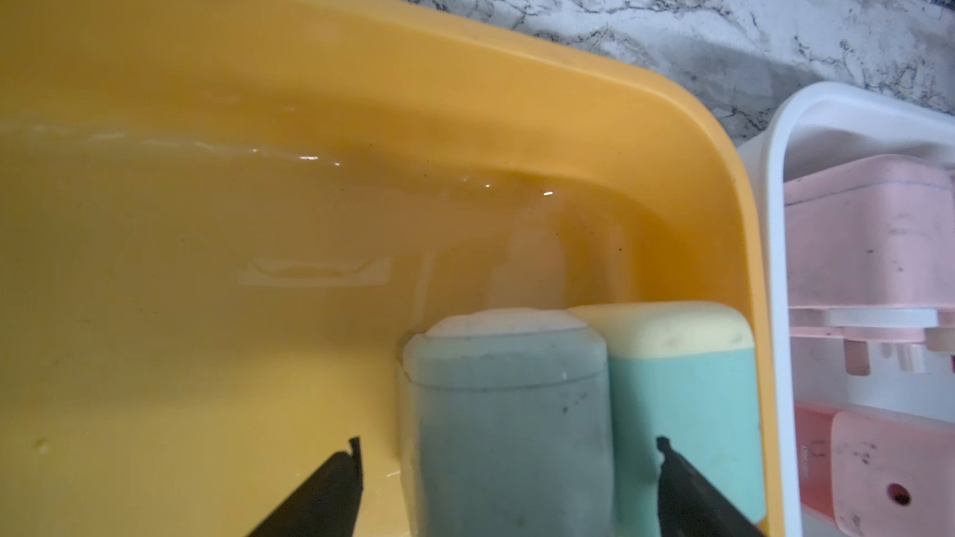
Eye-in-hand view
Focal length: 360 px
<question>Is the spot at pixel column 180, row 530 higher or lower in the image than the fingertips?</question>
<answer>In the image, the spot at pixel column 180, row 530 appears lower than the fingertips.</answer>
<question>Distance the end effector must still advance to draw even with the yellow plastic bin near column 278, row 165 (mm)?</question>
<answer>Estimated 86 millimeters.</answer>
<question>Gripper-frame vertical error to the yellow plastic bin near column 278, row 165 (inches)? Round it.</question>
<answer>You'd move 2 inches up.</answer>
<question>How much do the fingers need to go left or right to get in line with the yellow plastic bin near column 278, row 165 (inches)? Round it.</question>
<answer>Something like 4 inches to the left.</answer>
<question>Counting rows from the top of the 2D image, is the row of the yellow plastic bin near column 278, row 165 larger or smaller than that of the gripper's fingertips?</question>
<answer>The row number is smaller for the yellow plastic bin near column 278, row 165.</answer>
